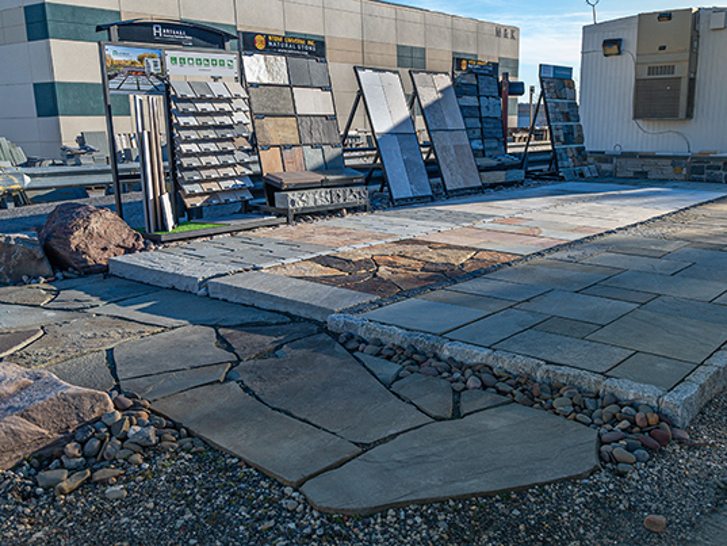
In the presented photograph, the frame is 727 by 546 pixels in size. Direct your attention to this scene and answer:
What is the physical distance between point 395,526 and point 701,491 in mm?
1139

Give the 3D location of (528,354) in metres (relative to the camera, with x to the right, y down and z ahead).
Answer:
(0.86, 0.42, 3.33)

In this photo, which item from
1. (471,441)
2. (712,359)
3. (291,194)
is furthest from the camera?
(291,194)

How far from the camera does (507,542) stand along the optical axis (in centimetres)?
207

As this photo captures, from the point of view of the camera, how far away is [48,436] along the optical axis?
274 centimetres

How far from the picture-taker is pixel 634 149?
13.5 m

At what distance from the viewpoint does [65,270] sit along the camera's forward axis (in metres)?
6.14

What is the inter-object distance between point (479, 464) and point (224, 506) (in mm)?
951

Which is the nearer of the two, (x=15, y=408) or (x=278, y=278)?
(x=15, y=408)

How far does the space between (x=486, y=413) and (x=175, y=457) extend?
133 cm

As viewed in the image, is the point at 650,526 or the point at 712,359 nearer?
the point at 650,526

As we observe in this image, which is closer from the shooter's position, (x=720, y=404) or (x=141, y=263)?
(x=720, y=404)

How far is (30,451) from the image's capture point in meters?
2.69

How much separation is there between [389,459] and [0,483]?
145 centimetres

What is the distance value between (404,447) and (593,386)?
987mm

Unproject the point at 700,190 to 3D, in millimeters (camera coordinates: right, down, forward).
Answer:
(5916, -1450, 11117)

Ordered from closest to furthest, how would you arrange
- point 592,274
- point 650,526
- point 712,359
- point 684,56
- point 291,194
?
point 650,526 → point 712,359 → point 592,274 → point 291,194 → point 684,56

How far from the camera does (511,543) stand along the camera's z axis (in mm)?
2066

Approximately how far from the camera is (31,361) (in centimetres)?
377

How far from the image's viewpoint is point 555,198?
33.4 ft

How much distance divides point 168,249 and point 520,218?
13.9ft

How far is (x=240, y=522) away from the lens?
2.22 metres

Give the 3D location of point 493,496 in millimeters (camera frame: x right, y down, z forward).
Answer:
(464, 796, 2302)
